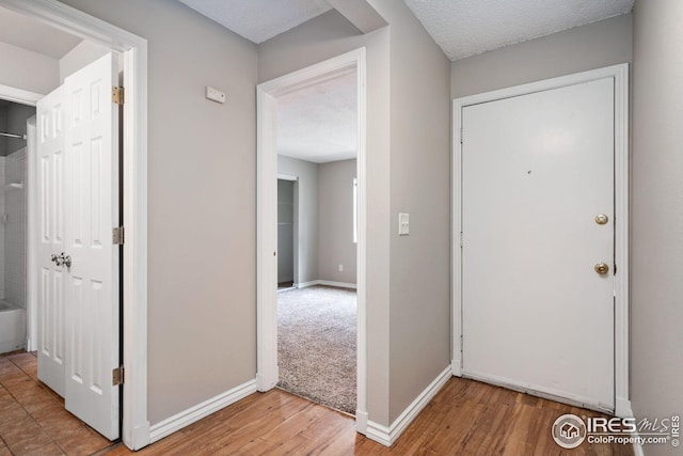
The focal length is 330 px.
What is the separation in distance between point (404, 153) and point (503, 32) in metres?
1.17

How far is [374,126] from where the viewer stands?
1.91 metres

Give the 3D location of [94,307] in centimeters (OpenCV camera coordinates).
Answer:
(-142, 45, 190)

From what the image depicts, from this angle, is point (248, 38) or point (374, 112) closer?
point (374, 112)

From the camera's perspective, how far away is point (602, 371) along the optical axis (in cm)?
213

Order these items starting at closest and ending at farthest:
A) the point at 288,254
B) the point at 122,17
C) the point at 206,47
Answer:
the point at 122,17, the point at 206,47, the point at 288,254

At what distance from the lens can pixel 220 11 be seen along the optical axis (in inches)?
80.9

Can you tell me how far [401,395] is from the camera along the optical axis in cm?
197

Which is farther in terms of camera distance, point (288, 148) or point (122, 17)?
point (288, 148)

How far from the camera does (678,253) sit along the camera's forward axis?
111 centimetres

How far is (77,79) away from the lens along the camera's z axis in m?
2.02

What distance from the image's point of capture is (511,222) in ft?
8.07

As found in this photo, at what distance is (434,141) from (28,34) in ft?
9.89

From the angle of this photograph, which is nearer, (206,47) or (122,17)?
(122,17)

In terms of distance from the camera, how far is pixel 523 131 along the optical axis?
2.40 metres

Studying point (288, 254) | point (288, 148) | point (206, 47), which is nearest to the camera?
point (206, 47)

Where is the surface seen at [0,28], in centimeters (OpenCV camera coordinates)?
(-237, -139, 230)

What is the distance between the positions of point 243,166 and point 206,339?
46.8 inches

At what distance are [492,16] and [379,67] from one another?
89 cm

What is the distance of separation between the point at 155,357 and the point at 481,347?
227cm

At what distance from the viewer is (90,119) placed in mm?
1925

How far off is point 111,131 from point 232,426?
71.6 inches

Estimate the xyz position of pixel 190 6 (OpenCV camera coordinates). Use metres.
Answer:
(-0.92, -1.34, 2.01)
